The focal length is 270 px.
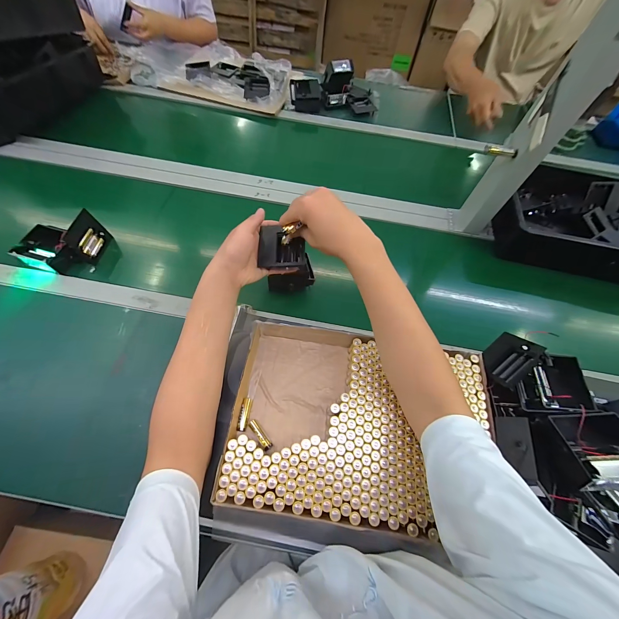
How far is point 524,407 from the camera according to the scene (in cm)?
40.9

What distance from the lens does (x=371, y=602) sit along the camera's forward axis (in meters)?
0.253

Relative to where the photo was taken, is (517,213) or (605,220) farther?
(605,220)

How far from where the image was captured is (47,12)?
0.664 meters

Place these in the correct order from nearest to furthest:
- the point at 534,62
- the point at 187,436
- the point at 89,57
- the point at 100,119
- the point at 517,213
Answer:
the point at 187,436, the point at 517,213, the point at 89,57, the point at 100,119, the point at 534,62

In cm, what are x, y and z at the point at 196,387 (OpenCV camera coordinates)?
(-15.1, 10.4, 35.5)

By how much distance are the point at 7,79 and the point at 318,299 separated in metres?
0.912

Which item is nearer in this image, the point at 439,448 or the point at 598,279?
the point at 439,448

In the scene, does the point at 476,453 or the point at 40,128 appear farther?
the point at 40,128

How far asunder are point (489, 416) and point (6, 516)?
80.1 centimetres

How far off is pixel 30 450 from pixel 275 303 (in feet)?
1.509

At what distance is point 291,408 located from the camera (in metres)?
0.434

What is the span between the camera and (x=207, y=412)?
364 millimetres

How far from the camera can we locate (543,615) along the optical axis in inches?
6.76

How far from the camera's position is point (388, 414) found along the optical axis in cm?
39.3

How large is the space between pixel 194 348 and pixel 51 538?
469 mm

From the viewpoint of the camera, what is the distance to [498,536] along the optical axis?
0.703ft

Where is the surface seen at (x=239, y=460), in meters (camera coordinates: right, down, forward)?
(-0.094, 0.201, 0.355)

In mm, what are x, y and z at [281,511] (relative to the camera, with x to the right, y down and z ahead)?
(-35, 253, 333)

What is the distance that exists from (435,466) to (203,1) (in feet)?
5.585

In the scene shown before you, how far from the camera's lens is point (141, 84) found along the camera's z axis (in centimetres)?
87.9

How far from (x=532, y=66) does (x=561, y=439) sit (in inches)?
57.55

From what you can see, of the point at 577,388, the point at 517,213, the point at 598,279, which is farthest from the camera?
the point at 598,279
